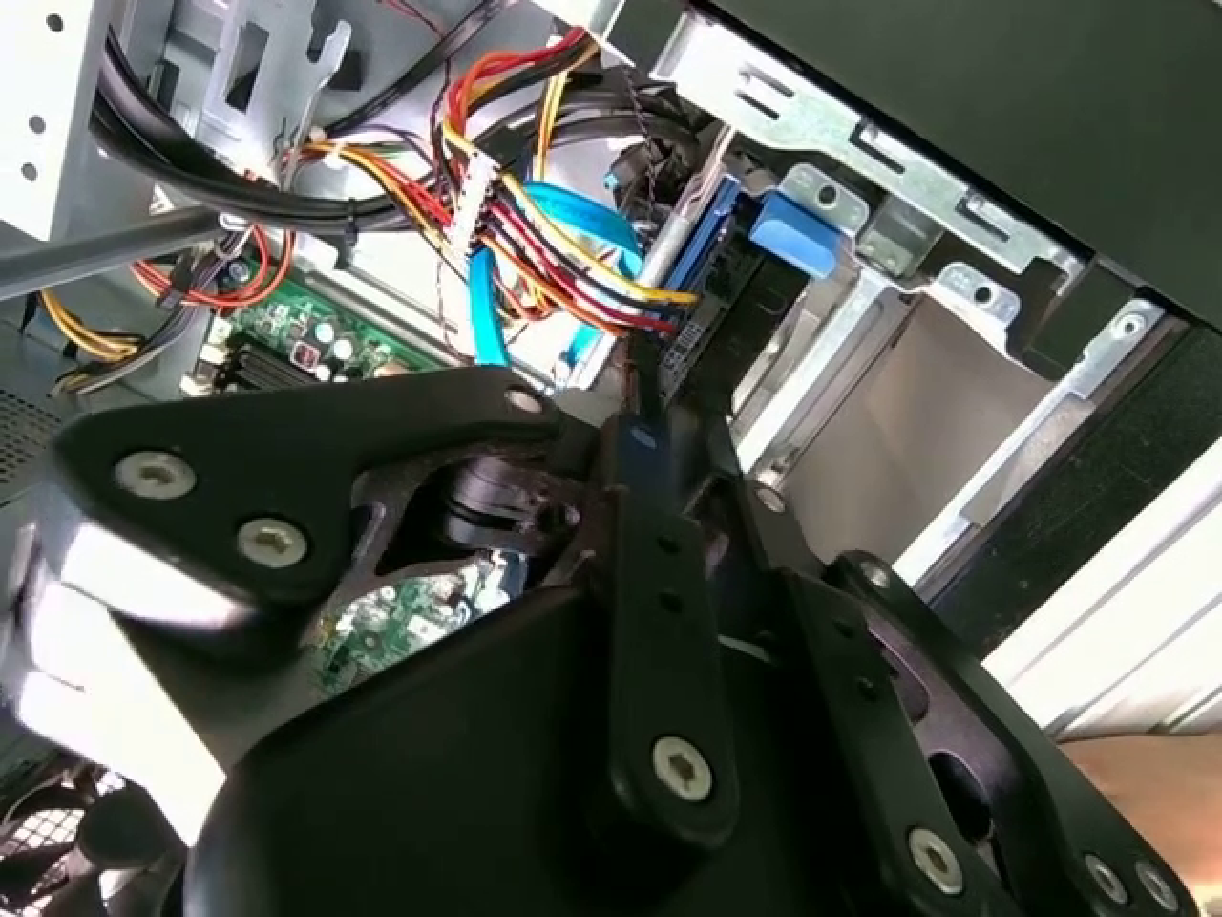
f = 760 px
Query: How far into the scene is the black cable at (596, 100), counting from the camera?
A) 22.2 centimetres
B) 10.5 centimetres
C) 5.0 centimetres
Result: A
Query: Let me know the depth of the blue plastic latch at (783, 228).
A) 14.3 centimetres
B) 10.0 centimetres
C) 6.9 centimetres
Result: A
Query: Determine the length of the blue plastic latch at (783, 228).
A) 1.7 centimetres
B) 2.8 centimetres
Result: A
